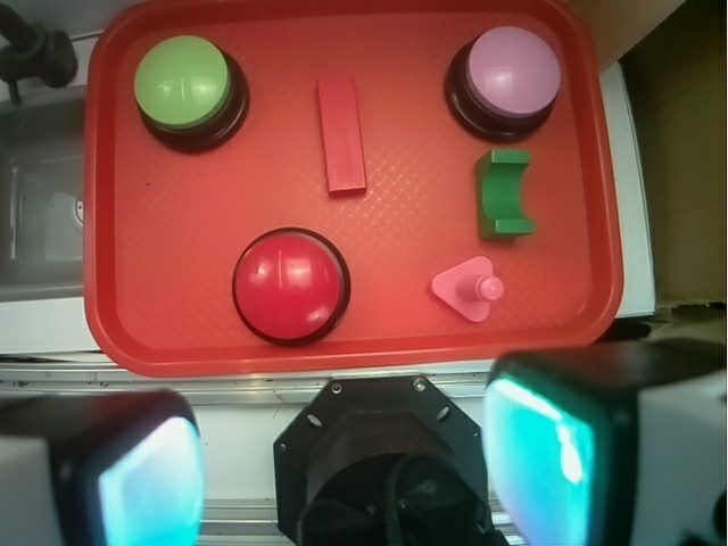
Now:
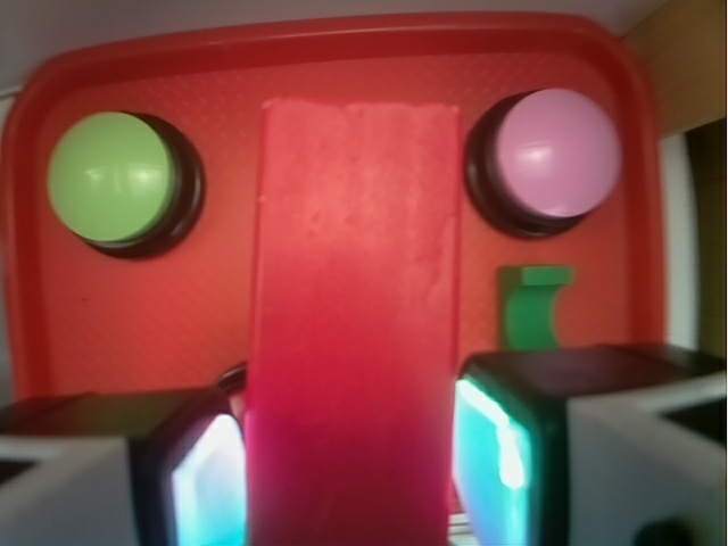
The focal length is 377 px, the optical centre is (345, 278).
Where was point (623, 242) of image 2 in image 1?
[576, 149]
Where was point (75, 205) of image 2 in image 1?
[154, 98]
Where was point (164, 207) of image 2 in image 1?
[221, 103]
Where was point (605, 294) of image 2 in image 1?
[563, 187]
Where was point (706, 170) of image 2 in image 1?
[642, 96]
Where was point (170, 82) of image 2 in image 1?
[224, 28]
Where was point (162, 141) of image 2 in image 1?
[223, 57]
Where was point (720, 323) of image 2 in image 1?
[666, 216]
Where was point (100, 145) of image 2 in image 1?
[176, 58]
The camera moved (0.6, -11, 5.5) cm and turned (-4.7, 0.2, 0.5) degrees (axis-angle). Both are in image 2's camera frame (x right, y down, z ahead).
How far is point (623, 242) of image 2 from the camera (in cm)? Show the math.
In image 1: (576, 149)
Lens distortion: too large to triangulate
Depth by eye ~ 23.6 cm
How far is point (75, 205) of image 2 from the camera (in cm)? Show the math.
In image 1: (154, 98)
Lens distortion: too large to triangulate
Depth by eye ~ 19.4 cm
